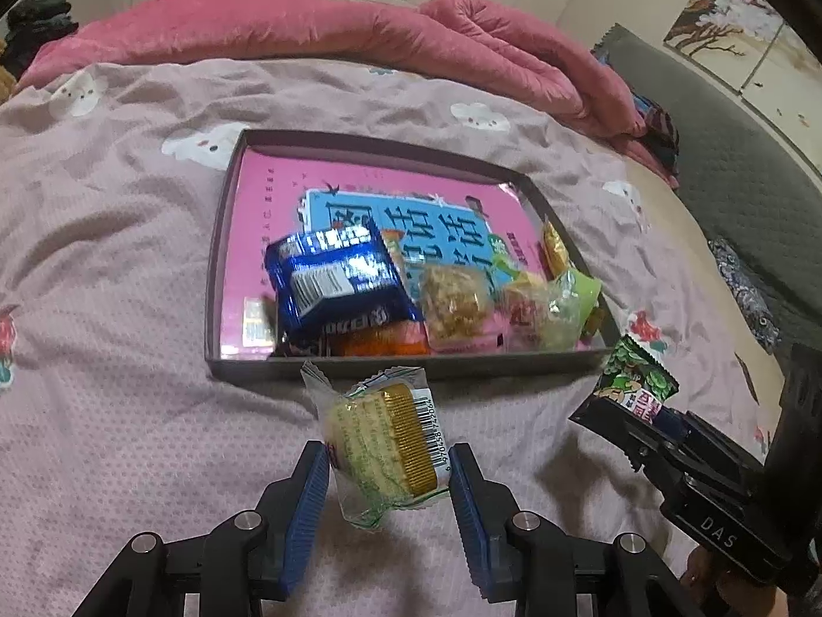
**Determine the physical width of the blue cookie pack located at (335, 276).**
6.5 cm

